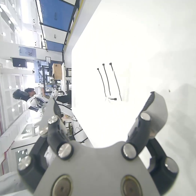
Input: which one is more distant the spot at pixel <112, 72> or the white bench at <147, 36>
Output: spot at pixel <112, 72>
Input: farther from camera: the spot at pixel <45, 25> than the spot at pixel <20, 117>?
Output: No
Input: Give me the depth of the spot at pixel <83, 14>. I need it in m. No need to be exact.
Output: 2.0
